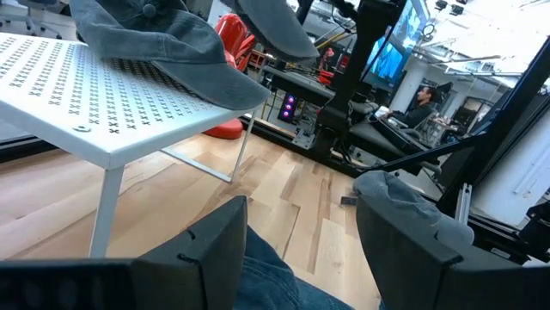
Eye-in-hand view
[INFO] end-effector offset to the grey cap at (163,43): 14.4 centimetres to the left / 7.1 centimetres up / 25.3 centimetres forward.
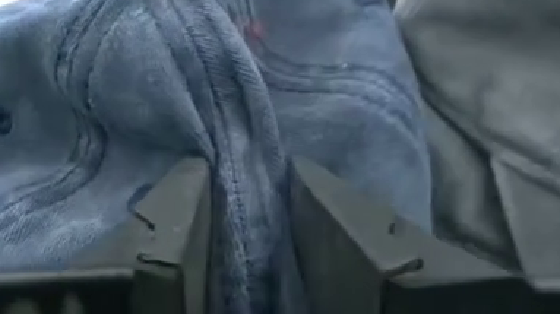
[INFO] end-effector offset to the blue hat at (164,104): 2.1 centimetres to the left / 1.6 centimetres up / 0.4 centimetres forward.
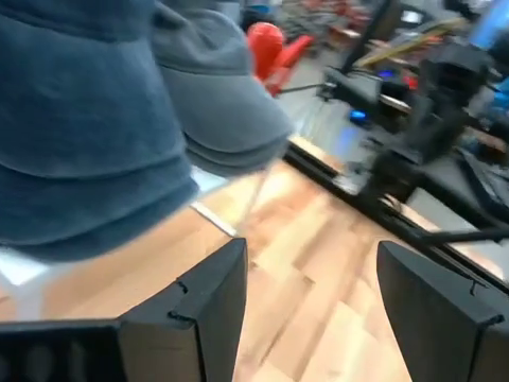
[INFO] end-effector offset to the blue cap at (49,117): 14.7 centimetres to the left / 3.0 centimetres up / 10.3 centimetres forward.
